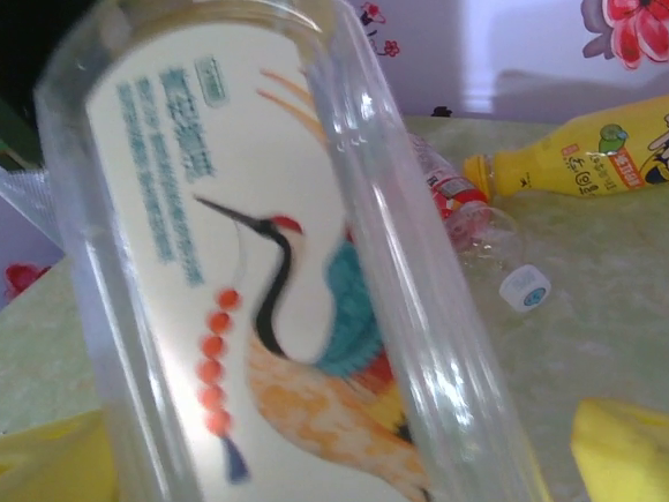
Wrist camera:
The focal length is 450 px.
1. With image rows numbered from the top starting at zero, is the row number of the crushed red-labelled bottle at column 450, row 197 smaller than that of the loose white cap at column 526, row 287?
yes
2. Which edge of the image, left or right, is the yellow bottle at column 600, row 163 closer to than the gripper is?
right
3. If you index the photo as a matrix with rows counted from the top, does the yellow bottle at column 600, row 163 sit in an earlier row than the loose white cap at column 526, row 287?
yes
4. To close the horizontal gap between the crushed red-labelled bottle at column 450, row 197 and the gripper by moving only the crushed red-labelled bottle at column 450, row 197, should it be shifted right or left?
left
